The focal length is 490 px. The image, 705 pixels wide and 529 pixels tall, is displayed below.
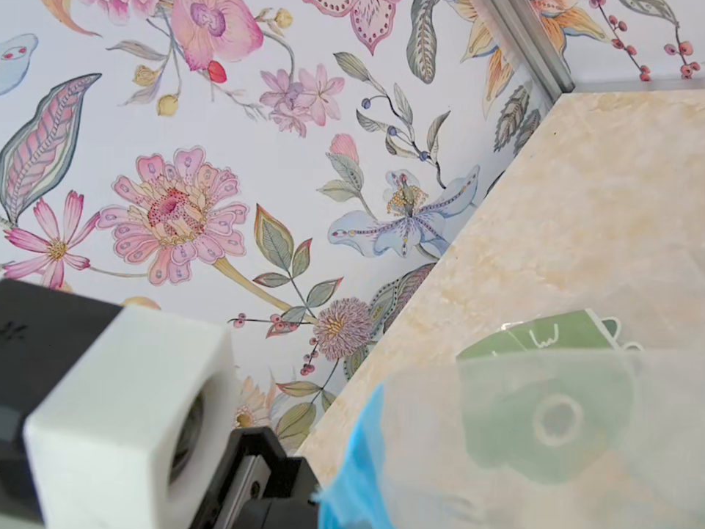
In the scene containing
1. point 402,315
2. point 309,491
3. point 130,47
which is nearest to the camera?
point 309,491

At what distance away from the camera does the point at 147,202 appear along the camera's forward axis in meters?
0.579

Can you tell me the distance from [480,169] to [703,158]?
31.3 centimetres

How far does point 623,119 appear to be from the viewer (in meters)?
0.553

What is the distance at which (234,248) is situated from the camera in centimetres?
62.2

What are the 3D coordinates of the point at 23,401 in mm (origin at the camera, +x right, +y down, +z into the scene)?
(-44, 18, 70)

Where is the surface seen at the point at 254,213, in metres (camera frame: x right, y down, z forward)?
(-0.114, -0.055, 0.622)

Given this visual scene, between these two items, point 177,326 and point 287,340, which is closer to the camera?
point 177,326

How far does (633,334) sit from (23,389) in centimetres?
43.1

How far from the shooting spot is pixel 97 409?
7.1 centimetres

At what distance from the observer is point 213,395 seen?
90mm

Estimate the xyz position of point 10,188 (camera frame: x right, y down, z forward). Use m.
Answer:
(-0.333, -0.066, 0.534)

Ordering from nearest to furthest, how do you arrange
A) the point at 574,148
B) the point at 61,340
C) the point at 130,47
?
the point at 61,340
the point at 130,47
the point at 574,148

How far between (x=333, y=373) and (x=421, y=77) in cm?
39.4

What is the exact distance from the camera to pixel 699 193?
423mm

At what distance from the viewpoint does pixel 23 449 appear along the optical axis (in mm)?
69

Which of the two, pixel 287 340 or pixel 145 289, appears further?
pixel 287 340

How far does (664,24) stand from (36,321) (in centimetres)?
62.3

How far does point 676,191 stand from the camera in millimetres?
443

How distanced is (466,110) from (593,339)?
376 millimetres

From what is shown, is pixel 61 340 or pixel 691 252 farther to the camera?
pixel 691 252

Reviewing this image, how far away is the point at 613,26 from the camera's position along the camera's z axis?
566 millimetres

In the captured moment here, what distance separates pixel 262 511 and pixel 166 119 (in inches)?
19.80
